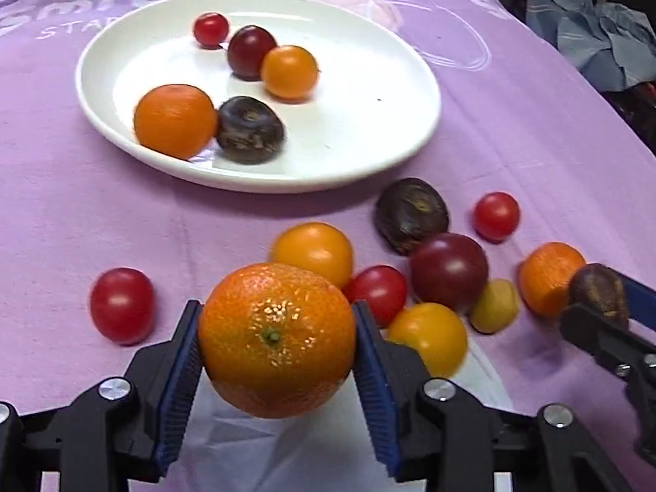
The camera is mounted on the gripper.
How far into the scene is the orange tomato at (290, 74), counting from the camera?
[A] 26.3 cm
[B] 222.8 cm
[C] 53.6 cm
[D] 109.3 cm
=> [A] 26.3 cm
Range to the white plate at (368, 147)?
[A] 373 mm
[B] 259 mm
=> [B] 259 mm
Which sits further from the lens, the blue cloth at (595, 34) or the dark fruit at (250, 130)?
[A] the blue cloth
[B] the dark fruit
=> [A] the blue cloth
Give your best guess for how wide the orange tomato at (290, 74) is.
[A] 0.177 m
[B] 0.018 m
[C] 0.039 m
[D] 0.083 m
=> [C] 0.039 m
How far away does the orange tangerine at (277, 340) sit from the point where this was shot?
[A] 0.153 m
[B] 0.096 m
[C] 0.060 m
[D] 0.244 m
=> [B] 0.096 m
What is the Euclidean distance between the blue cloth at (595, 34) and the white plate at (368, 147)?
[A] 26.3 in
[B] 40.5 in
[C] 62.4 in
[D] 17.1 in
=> [B] 40.5 in
